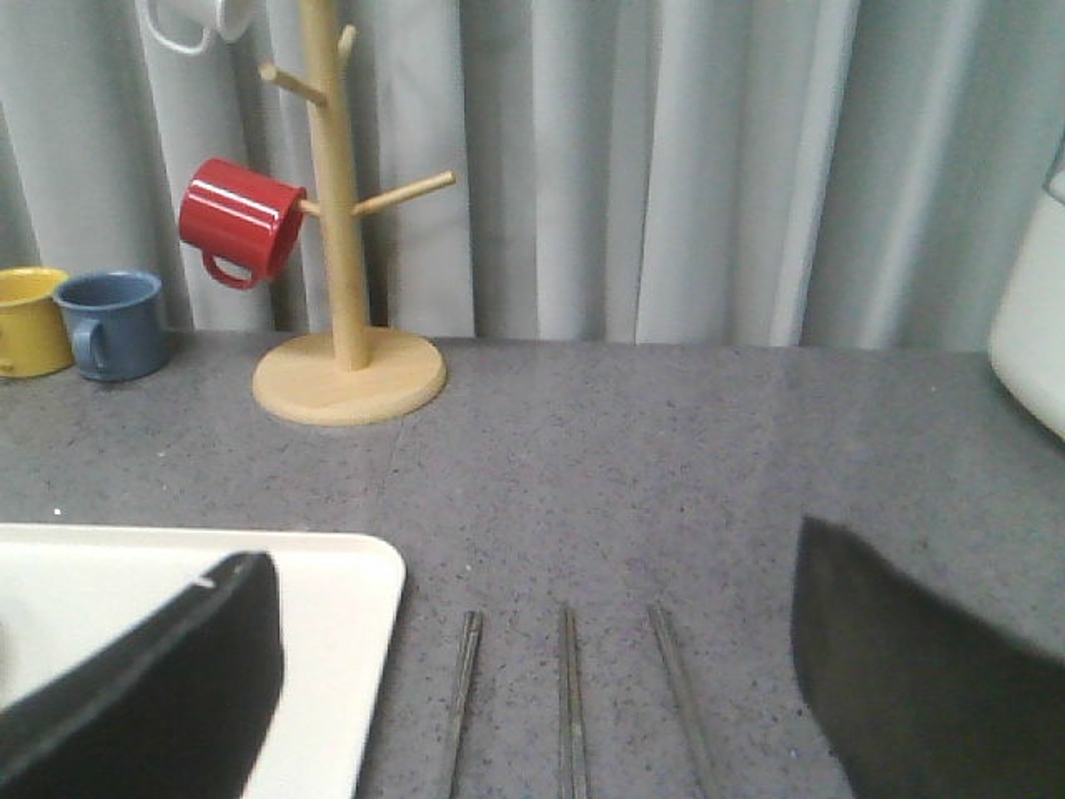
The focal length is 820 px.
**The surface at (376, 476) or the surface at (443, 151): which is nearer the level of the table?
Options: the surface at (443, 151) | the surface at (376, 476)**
the surface at (376, 476)

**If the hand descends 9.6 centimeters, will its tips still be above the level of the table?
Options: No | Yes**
Yes

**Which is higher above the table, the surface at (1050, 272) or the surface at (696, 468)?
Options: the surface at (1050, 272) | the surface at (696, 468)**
the surface at (1050, 272)

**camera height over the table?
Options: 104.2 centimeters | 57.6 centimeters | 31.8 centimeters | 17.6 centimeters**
31.8 centimeters

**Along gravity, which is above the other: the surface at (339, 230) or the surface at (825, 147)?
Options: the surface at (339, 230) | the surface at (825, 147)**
the surface at (825, 147)

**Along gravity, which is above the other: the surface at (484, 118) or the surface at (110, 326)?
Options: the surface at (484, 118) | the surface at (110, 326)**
the surface at (484, 118)

